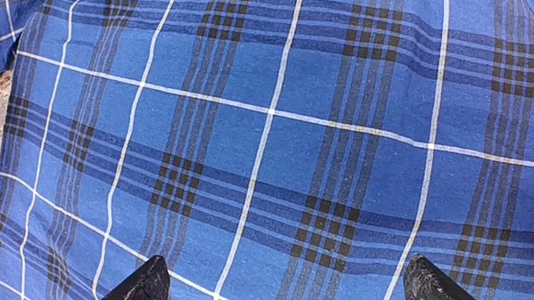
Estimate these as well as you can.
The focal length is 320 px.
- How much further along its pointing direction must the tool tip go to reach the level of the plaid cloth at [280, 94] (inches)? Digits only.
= 4.9
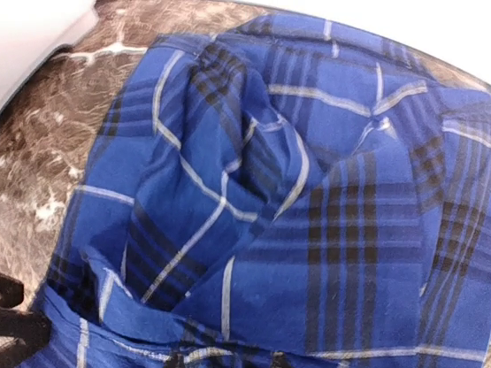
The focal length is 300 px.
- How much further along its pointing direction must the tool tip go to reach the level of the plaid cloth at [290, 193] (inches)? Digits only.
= 2.8
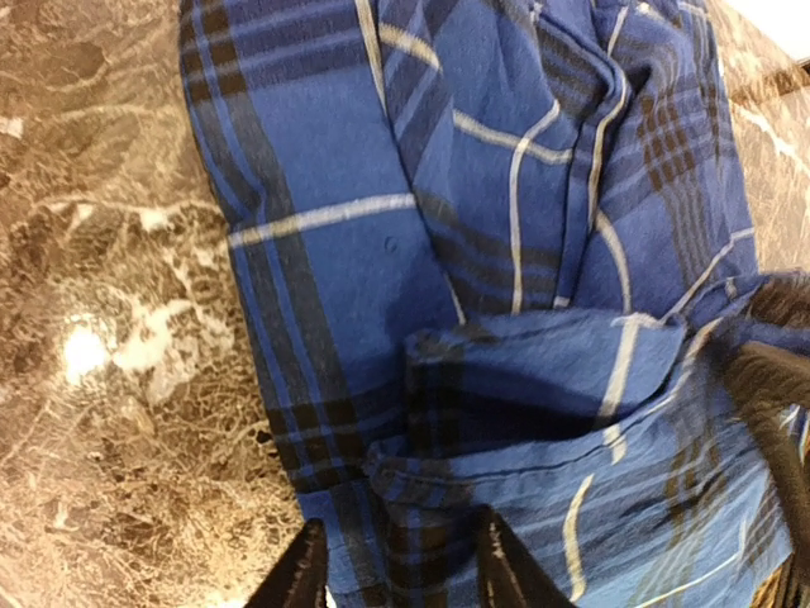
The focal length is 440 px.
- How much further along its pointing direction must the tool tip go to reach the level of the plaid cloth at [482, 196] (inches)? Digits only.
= 2.7
